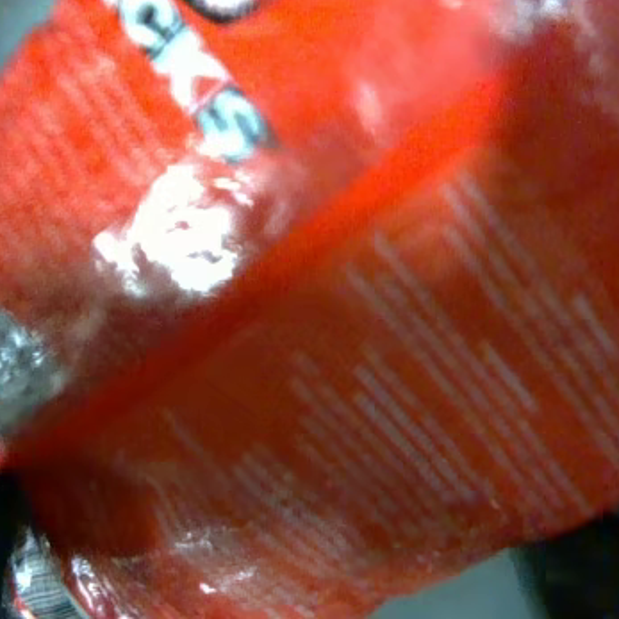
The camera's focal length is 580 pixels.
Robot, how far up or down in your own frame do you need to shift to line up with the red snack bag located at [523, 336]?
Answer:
Up: 3.9 cm
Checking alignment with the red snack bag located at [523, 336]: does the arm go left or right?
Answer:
Right
